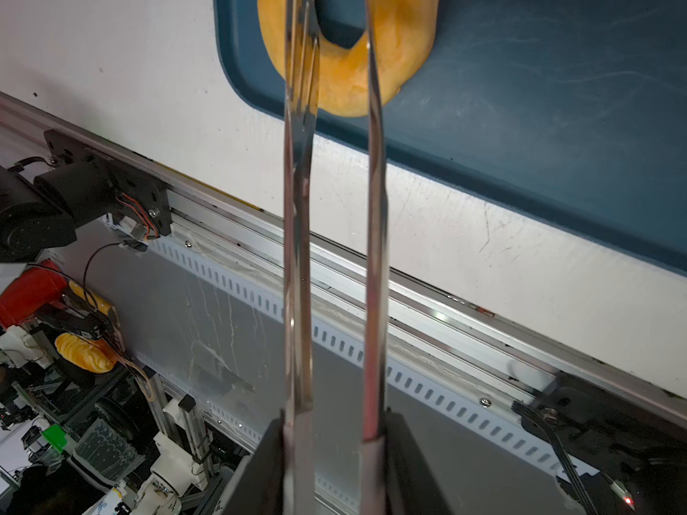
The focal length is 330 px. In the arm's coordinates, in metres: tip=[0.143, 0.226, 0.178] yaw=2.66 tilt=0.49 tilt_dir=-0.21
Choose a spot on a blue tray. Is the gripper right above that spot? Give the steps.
Blue tray: at (607, 98)
Going straight down, the gripper lands at: (450, 196)
Gap right in the image ≈ 0.063 m
Gap up in the image ≈ 0.065 m
Image right, in the arm's axes = (cos(yaw), sin(yaw)) = (cos(2.66), sin(2.66)) = (-0.886, 0.463)
Image up, in the arm's axes = (-sin(yaw), cos(yaw)) = (-0.463, -0.886)
Move = gap right * image right + gap up * image up = 0.063 * (-0.886, 0.463) + 0.065 * (-0.463, -0.886) = (-0.086, -0.028) m
Target = tip + move = (0.143, 0.226) + (-0.086, -0.028) = (0.057, 0.198) m
Length of the move = sqrt((-0.086)^2 + (-0.028)^2) = 0.090 m
Lined up (within 0.02 m)? 0.090 >= 0.02, so no
